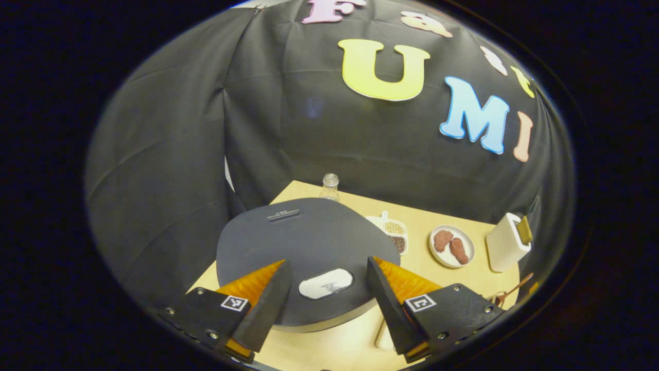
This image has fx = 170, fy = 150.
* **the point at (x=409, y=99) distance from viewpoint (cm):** 43.7
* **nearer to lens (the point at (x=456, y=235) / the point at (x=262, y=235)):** point at (x=262, y=235)
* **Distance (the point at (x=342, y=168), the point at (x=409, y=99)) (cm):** 40.0
